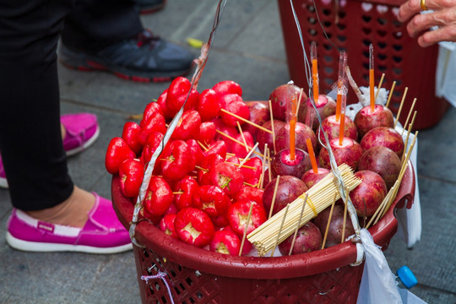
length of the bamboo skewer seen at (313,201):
0.18 meters
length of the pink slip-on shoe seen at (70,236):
0.25 meters
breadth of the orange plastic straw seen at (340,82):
0.01 meters
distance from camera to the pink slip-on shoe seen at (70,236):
1.68 meters
